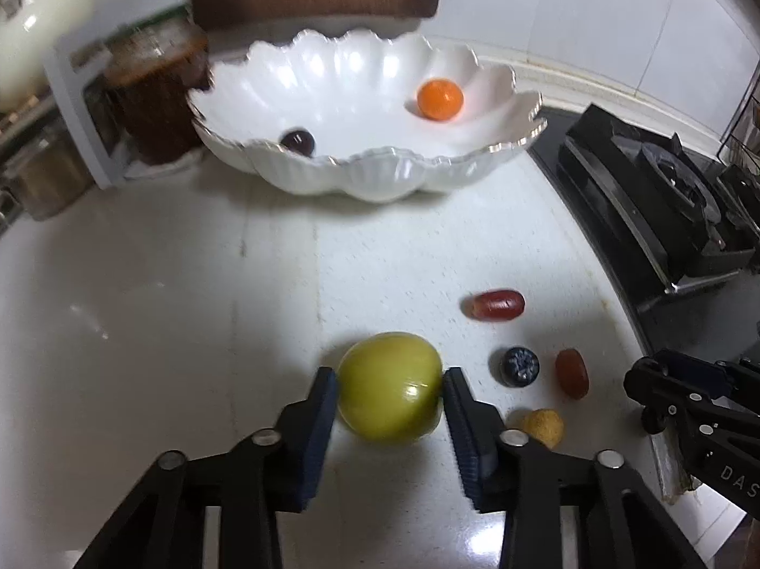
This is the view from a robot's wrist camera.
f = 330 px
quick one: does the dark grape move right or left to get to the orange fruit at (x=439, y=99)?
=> right
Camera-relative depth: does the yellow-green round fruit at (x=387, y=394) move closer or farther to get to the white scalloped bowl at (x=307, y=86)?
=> farther
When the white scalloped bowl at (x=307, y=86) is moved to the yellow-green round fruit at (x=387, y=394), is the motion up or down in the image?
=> down
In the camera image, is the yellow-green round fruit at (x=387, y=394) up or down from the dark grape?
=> down
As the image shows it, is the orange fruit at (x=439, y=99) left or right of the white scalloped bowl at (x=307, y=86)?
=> right
